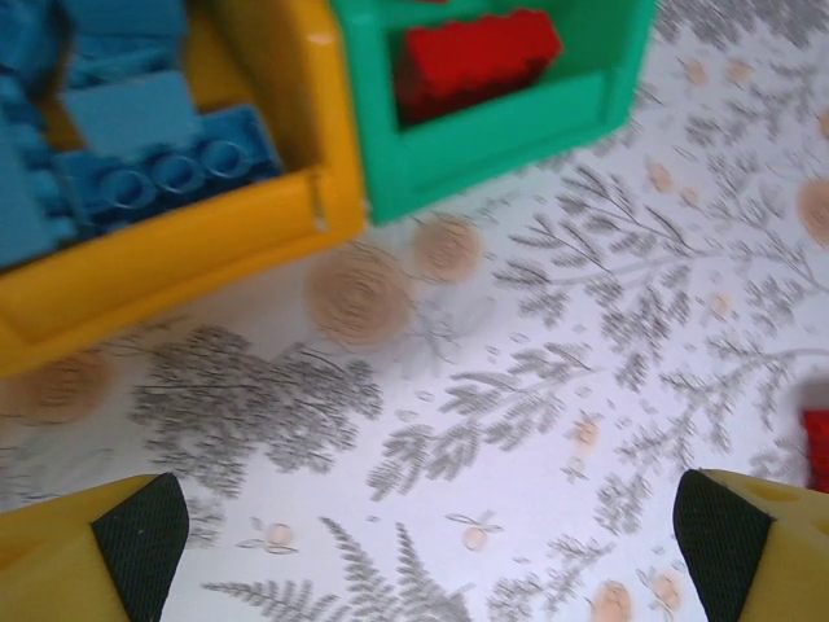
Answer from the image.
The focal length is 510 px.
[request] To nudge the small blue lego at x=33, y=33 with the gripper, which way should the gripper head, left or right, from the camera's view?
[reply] Left.
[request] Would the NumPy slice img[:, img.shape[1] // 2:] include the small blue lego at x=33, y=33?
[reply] No.
